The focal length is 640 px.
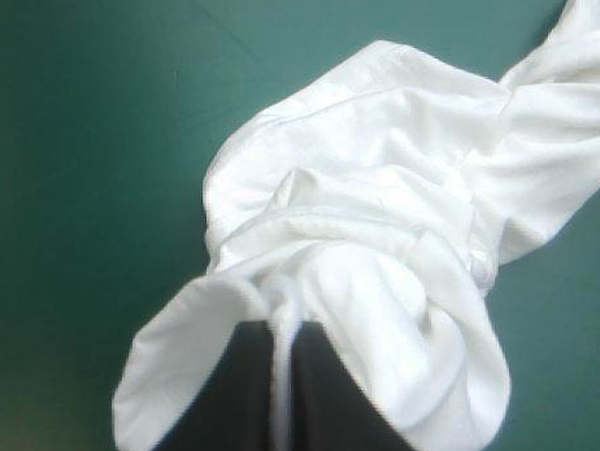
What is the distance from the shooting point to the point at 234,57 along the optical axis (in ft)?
1.091

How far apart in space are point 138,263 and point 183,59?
0.356ft

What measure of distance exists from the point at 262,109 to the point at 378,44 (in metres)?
0.068

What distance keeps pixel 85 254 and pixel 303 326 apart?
227mm

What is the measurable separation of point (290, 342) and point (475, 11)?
28.8cm

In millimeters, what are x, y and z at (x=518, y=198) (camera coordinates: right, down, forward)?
(101, -13, 301)

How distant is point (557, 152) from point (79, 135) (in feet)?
0.759

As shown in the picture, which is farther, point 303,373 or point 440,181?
point 440,181

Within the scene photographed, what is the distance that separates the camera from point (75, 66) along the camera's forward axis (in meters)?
0.328

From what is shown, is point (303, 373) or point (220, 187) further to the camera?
point (220, 187)

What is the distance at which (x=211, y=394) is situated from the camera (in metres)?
0.090

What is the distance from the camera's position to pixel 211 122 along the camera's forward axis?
1.073ft

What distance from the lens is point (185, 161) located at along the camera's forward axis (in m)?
0.323

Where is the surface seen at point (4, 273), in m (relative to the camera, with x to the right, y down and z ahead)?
(-0.144, 0.023, 0.311)

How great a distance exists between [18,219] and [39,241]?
0.015 m

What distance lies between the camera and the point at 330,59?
0.335 metres

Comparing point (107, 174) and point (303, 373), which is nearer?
point (303, 373)

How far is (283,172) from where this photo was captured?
0.958 feet

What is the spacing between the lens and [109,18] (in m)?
0.333

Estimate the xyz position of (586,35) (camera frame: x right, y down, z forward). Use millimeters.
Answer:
(139, -93, 317)

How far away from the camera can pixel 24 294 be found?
1.018 ft
